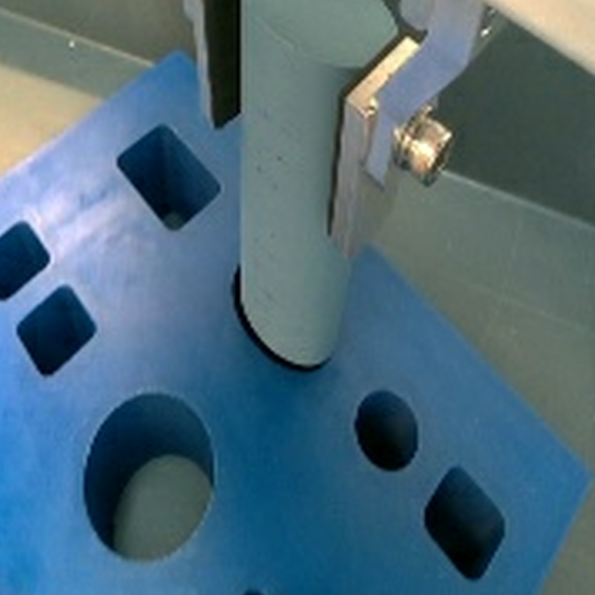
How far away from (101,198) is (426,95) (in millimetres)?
159

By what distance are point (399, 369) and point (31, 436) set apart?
132 millimetres

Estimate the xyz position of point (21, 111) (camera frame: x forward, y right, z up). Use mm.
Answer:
(300, -166, 84)

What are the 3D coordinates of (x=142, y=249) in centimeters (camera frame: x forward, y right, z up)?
(20.9, -6.3, 1.5)

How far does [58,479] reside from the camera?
170 mm

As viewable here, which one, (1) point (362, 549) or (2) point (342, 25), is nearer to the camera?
(2) point (342, 25)

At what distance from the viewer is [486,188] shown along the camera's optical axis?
12.13 inches

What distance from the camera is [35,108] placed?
0.302m

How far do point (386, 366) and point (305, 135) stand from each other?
94 millimetres

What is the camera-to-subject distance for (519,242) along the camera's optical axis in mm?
295

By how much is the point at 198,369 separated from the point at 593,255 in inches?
9.00

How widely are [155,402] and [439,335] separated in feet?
0.360

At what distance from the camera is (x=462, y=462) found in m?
0.187

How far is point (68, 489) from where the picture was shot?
0.170 metres

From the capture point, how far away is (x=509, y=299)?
279 millimetres

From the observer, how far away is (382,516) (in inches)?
6.98

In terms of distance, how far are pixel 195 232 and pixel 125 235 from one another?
0.029 m

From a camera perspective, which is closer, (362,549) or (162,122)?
(362,549)

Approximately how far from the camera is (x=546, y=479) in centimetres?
18.8

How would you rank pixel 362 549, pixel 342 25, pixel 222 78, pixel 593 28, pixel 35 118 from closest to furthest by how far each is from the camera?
pixel 593 28, pixel 342 25, pixel 222 78, pixel 362 549, pixel 35 118

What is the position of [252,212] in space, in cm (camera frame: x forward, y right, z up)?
(15.3, -1.3, 1.9)

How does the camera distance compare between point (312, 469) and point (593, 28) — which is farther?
point (312, 469)

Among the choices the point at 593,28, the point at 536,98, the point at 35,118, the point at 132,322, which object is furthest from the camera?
the point at 35,118
